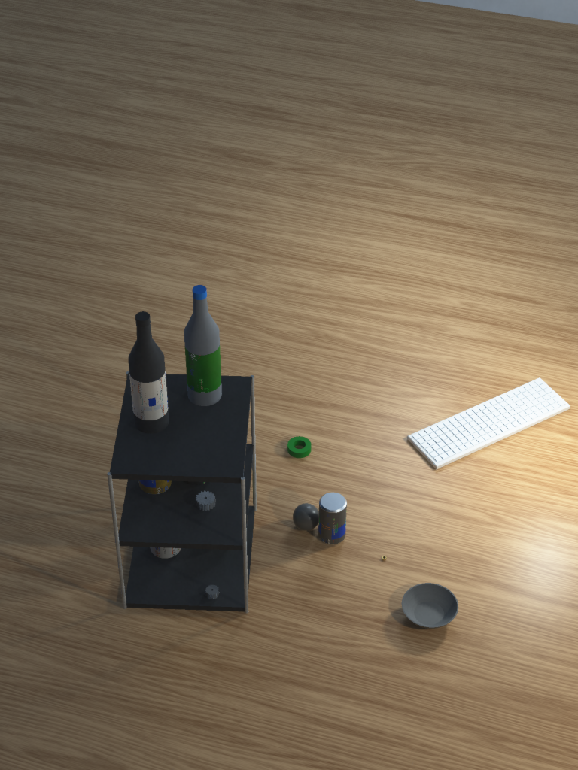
the gear located at <212, 592> z distance from camera = 3.41 metres
the bottle located at <202, 353> z-depth = 3.16 metres
distance camera to the ball located at <305, 516> = 3.55 metres
lens-to-spot at <259, 385> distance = 3.98 metres
distance from camera to the spot at <488, 128> = 4.91 metres
the spot at <4, 16> or the spot at <241, 598> farther away = the spot at <4, 16>
camera depth of the spot at <450, 613> = 3.39 metres
nearest pick (the spot at <246, 86>, the spot at <532, 400>) = the spot at <532, 400>
